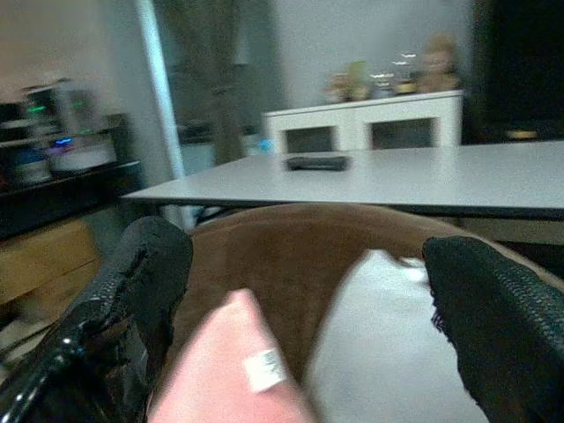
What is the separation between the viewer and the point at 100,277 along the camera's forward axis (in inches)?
2.66

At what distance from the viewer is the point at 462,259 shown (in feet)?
0.275

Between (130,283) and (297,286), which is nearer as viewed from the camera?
(130,283)

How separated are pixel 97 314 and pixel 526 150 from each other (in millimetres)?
1045

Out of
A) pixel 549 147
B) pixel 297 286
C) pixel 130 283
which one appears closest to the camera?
pixel 130 283

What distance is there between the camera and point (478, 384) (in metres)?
0.080

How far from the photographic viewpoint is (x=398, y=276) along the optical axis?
366mm

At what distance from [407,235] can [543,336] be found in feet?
1.452

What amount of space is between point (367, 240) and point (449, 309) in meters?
0.433

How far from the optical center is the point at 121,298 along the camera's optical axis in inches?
2.61

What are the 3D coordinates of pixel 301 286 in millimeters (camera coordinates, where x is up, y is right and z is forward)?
(-122, 29, 556)

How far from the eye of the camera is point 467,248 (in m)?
0.084

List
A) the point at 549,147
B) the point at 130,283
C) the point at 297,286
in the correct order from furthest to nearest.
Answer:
the point at 549,147 → the point at 297,286 → the point at 130,283

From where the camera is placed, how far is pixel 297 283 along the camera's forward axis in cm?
56.1

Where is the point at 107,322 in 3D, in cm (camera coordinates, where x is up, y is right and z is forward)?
(-2.0, -3.0, 6.2)

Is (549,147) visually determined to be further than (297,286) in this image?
Yes

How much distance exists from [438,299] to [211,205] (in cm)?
79.7

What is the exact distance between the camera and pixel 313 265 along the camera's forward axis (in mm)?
560

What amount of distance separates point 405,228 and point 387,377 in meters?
0.250

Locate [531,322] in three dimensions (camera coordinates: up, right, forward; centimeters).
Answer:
(-2.0, 4.4, 6.4)

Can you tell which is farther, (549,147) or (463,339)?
(549,147)

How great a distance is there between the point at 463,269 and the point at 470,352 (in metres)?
0.019

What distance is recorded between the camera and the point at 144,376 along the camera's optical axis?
0.067 meters
